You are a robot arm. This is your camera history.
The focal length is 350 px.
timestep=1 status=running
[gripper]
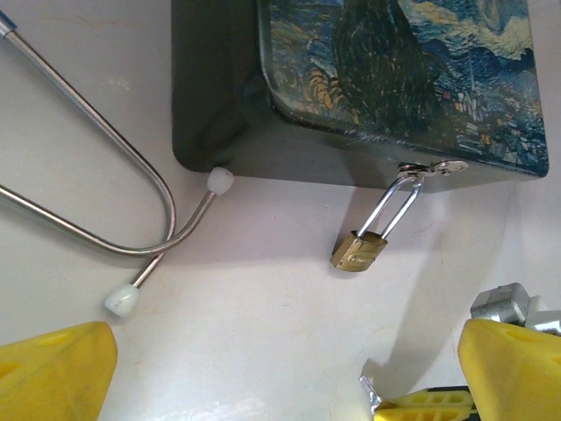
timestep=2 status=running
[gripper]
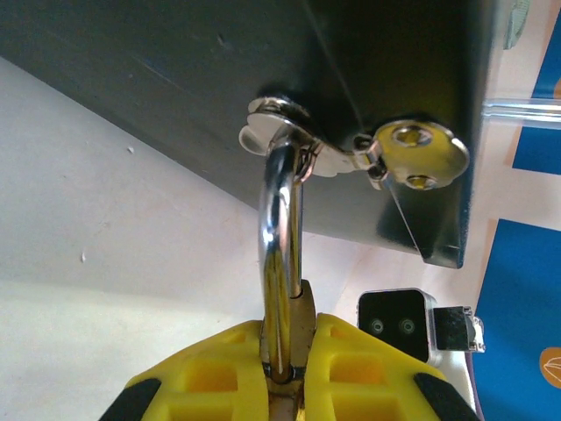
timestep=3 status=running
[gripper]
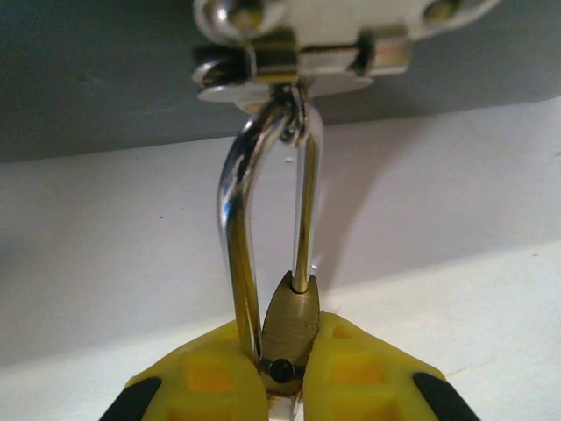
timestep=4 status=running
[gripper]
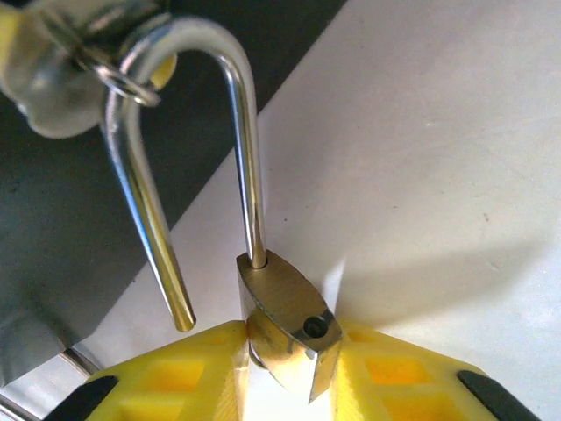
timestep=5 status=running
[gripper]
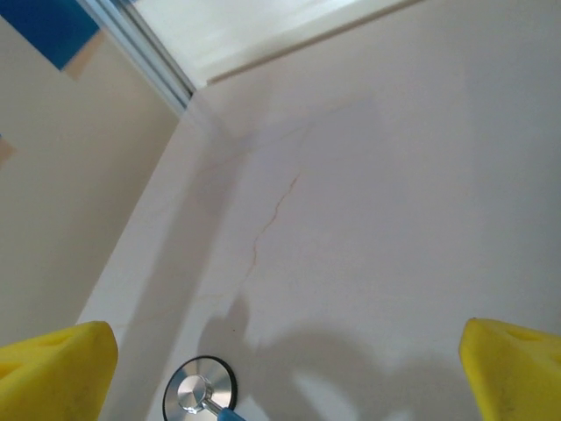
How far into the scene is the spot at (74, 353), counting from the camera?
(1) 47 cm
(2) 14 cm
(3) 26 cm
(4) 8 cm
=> (4)
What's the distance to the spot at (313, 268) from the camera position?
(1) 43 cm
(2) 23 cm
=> (2)
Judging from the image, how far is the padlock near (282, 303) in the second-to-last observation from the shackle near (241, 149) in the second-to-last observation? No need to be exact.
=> 4 cm
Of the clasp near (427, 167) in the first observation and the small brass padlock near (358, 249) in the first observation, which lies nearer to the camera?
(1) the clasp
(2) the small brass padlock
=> (1)
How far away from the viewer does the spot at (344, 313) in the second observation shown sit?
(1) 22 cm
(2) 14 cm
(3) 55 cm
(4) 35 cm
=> (4)
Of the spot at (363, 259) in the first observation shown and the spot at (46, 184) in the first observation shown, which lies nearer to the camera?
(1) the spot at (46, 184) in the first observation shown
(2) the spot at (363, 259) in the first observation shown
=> (1)
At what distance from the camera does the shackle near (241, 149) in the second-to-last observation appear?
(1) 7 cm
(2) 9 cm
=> (1)
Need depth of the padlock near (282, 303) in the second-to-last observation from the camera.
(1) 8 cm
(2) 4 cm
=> (1)
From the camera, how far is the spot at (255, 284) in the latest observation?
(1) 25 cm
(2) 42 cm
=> (1)
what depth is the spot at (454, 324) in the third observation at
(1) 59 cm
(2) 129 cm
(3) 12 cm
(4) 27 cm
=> (3)
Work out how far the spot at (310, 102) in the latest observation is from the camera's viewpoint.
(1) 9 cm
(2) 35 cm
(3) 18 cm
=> (2)
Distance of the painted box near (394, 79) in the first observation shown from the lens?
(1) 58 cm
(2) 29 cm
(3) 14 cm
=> (3)
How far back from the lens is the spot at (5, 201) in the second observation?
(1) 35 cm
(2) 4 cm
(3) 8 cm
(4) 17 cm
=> (3)
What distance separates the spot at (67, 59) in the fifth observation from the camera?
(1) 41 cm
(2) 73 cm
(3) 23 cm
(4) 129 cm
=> (1)
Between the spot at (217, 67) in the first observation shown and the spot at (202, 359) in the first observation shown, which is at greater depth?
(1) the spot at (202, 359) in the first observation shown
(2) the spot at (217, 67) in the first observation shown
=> (1)
